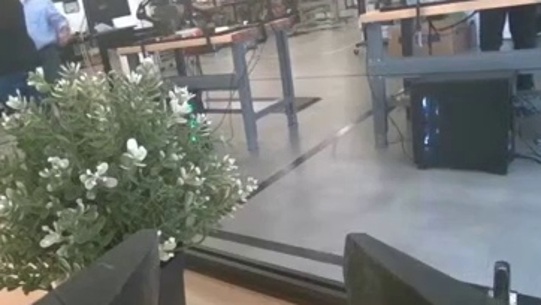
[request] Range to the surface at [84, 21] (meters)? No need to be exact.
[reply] about 3.24 m
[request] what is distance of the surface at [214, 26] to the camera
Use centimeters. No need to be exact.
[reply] about 349 cm
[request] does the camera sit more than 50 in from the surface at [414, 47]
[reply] yes
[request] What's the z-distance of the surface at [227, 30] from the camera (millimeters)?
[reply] about 3502 mm
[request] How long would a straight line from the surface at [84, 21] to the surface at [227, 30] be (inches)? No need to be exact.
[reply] about 39 in
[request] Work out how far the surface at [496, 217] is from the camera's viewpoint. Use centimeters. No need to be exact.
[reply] about 220 cm
